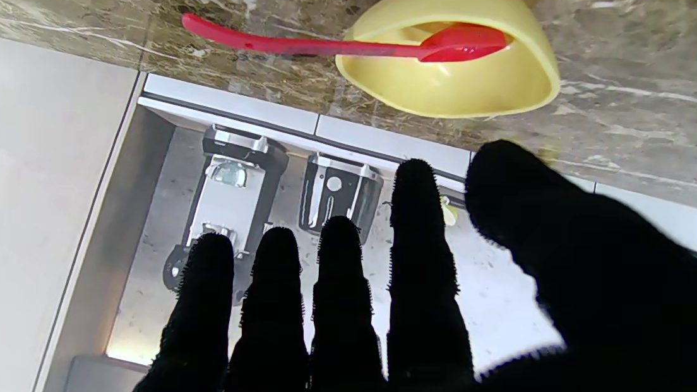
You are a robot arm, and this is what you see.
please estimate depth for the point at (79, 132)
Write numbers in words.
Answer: forty-two centimetres
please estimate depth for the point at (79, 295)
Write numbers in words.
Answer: forty-two centimetres
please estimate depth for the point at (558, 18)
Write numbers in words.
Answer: sixteen centimetres
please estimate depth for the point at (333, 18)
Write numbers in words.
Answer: twenty centimetres
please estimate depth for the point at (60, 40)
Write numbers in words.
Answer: thirty-three centimetres
